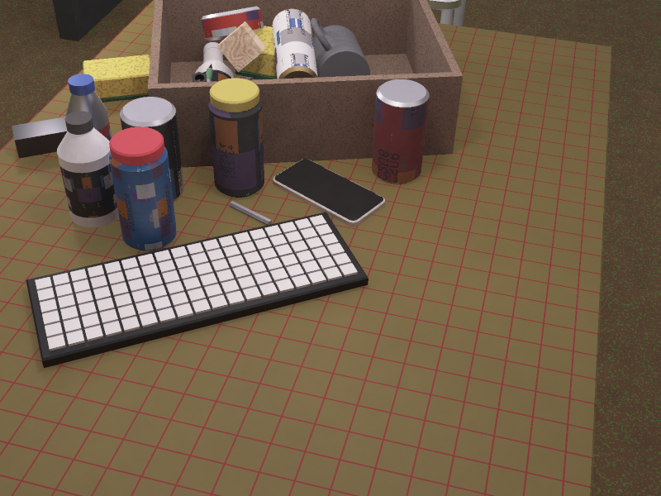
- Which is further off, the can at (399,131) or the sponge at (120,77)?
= sponge
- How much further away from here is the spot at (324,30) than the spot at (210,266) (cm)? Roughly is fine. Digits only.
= 32
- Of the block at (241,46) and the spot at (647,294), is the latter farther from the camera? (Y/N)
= Y.
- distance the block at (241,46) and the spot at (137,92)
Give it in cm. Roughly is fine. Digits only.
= 21
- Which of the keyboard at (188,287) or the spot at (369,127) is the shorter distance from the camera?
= keyboard at (188,287)
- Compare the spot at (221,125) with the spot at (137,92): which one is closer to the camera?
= spot at (221,125)
